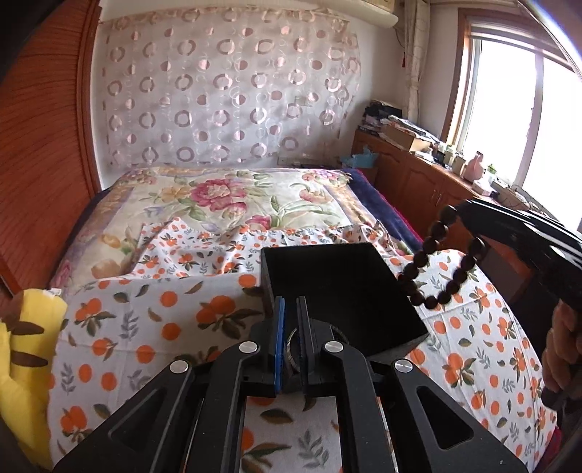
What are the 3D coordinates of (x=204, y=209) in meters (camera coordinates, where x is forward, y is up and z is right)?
(0.872, 0.160, -0.358)

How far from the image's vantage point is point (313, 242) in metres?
0.769

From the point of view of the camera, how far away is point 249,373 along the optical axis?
0.069m

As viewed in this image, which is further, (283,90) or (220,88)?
(283,90)

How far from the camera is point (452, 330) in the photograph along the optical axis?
8.79 inches

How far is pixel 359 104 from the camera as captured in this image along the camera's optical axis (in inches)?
69.49

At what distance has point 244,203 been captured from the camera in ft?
3.049

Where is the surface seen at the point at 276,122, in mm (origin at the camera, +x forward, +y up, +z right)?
(1733, 1095, -125)

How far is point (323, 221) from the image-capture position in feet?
2.939

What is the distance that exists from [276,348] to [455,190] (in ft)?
4.900

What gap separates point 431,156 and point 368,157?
0.542 m

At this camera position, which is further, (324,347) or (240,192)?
(240,192)

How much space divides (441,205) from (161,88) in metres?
2.260

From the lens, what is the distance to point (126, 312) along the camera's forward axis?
0.192 meters

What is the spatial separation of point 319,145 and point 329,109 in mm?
365

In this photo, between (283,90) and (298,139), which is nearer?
(283,90)

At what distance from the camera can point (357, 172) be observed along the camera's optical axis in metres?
1.354

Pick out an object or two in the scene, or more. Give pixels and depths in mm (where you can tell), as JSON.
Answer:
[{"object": "box", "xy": [342, 287]}, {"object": "plush toy", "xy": [22, 349]}, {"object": "bed", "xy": [218, 196], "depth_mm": 953}, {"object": "cloth", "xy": [152, 320], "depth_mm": 195}, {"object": "beaded bracelet", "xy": [440, 258]}]
